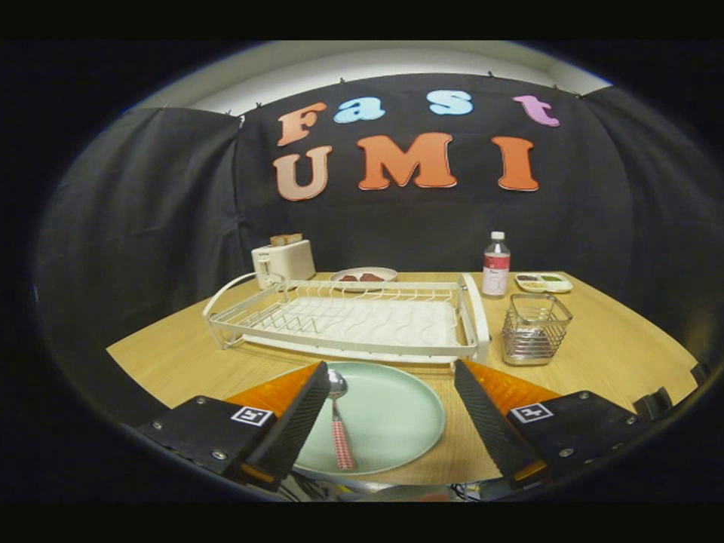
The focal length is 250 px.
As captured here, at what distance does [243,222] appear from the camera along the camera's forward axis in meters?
1.04

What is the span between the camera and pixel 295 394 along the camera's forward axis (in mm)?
103

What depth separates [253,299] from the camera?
17.84 inches

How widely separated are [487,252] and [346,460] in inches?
20.28

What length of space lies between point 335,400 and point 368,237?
2.323 ft

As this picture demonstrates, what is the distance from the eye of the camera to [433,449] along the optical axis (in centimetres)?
16.0

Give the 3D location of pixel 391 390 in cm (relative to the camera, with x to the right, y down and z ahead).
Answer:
(3.1, 15.6, 25.1)

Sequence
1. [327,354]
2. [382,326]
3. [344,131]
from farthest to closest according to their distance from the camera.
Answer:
[344,131] → [382,326] → [327,354]

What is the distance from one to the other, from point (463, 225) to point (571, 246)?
1.368ft

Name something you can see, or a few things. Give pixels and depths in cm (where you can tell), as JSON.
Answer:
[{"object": "spoon", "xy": [338, 428], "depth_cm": 18.5}, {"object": "small divided dish", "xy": [544, 283], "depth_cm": 53.0}, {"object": "white toaster", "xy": [283, 259], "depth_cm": 67.1}, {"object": "pale green plate", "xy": [386, 418], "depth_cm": 20.5}, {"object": "wire basket", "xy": [535, 327]}, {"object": "red label", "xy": [495, 264], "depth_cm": 48.4}]

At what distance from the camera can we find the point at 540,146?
58.3cm

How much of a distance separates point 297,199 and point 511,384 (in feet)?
3.25

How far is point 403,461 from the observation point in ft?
0.48

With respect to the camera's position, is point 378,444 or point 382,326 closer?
point 378,444

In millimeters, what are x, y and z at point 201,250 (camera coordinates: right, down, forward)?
(-728, -115, 948)

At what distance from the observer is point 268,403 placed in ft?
0.30

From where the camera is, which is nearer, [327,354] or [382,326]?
[327,354]

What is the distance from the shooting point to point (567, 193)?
0.59m
